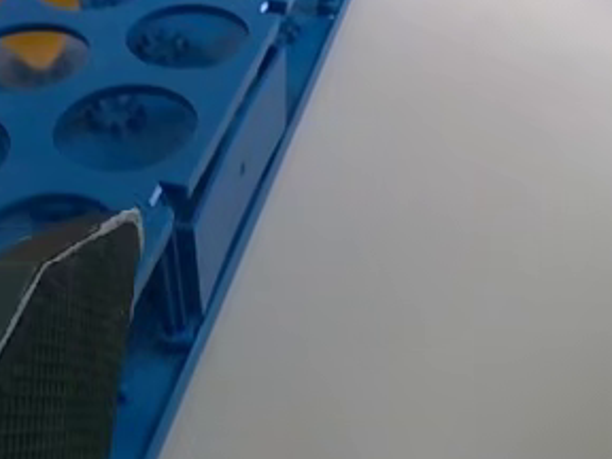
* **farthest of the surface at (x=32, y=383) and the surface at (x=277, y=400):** The surface at (x=277, y=400)
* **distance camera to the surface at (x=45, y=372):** 7.5cm
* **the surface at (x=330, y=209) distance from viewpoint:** 22.2cm
